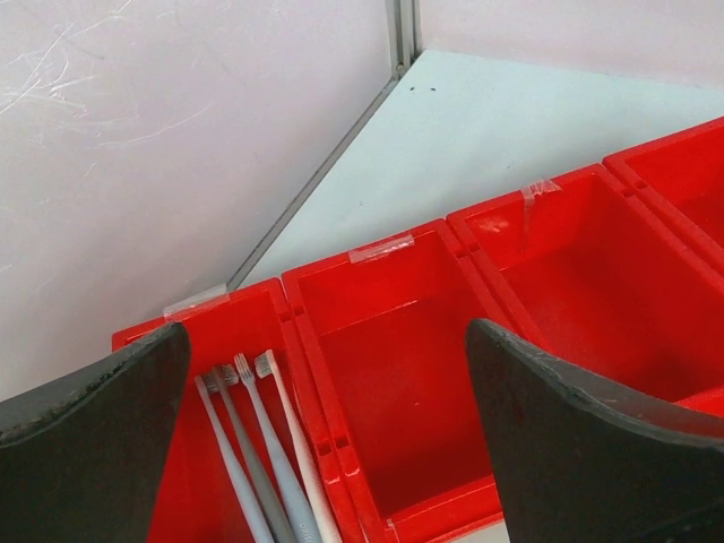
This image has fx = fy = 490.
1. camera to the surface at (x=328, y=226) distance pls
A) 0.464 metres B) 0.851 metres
A
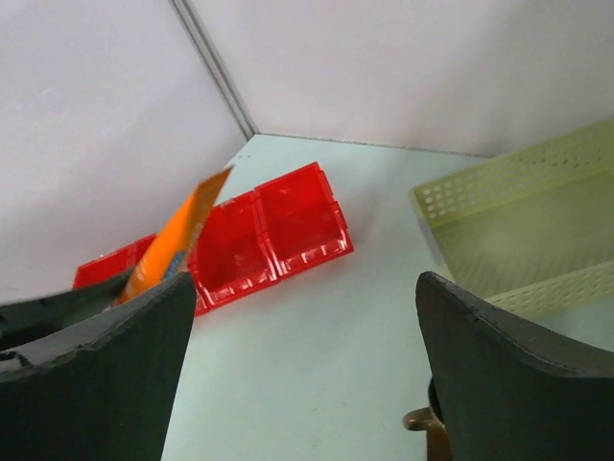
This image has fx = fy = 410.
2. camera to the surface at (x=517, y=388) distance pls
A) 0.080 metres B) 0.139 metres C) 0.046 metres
A
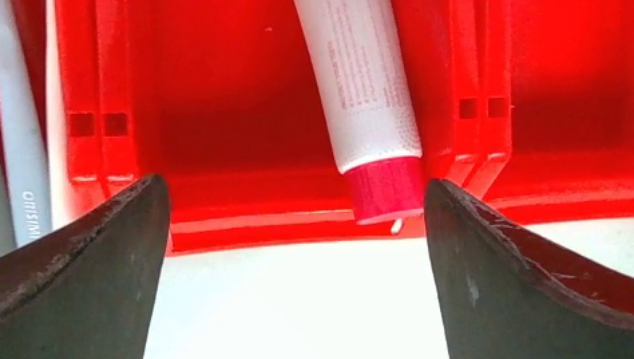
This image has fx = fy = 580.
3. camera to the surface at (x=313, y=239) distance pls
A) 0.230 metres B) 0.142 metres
A
